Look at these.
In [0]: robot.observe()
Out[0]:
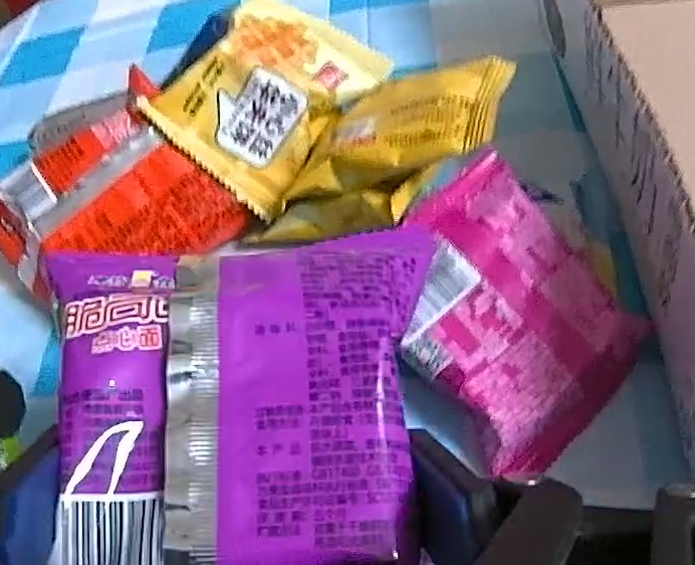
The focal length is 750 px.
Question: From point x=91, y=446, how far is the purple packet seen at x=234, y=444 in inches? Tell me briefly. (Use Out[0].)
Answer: Close to 0.9 inches.

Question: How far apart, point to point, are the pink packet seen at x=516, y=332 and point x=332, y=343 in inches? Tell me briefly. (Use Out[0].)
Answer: About 4.3 inches apart.

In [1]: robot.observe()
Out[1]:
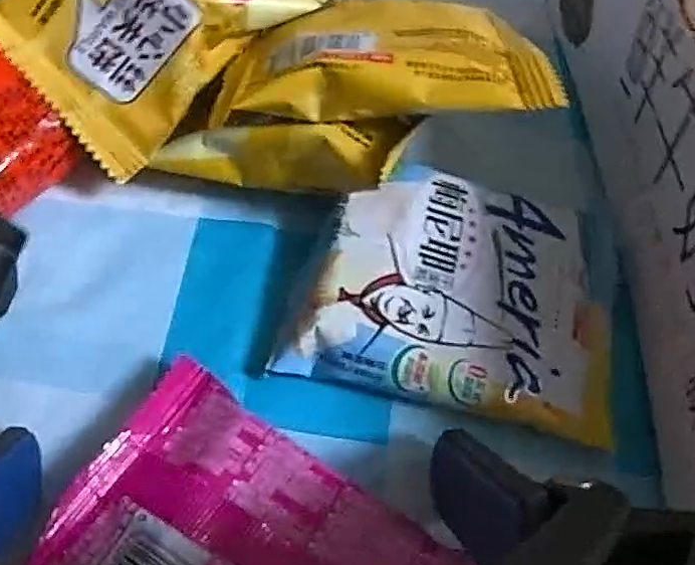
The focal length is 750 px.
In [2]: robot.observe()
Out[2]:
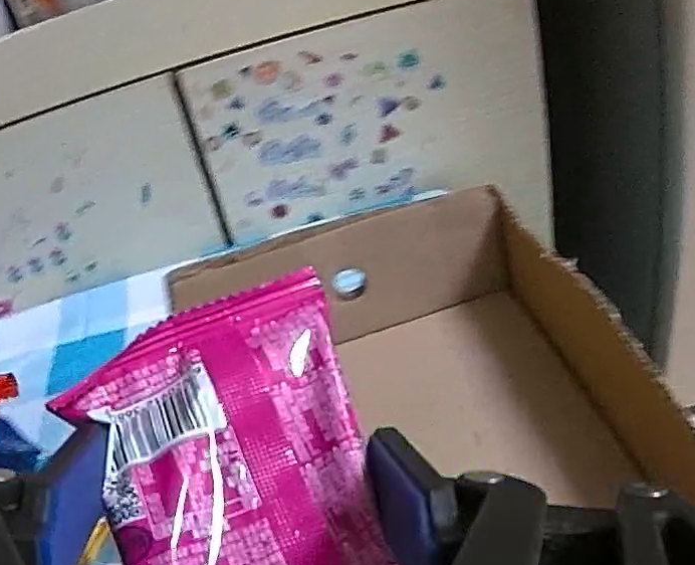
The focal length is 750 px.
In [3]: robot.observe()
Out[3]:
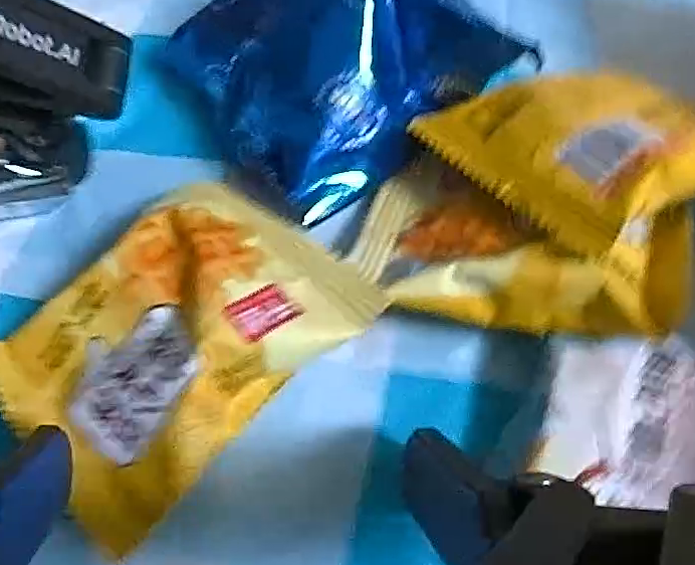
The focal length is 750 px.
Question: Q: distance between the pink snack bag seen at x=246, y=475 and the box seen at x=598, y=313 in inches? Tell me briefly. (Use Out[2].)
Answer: Roughly 9.5 inches.

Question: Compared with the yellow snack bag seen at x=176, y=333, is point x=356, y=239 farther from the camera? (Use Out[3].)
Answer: yes

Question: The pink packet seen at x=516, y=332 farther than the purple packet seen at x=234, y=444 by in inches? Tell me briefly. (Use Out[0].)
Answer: Around 4.1 inches deeper.

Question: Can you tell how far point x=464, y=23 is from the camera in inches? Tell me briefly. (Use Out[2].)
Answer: Roughly 19.9 inches.

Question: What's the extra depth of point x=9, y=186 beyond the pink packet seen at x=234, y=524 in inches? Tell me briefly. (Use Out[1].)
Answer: I'd say 1.2 inches.

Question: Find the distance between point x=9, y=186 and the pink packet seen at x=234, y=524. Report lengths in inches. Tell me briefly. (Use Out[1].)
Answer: 4.0 inches

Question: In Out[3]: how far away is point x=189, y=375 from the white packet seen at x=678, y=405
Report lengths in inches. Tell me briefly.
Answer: My estimate is 4.4 inches.

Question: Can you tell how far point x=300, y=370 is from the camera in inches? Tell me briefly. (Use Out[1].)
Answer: It's 6.5 inches away.

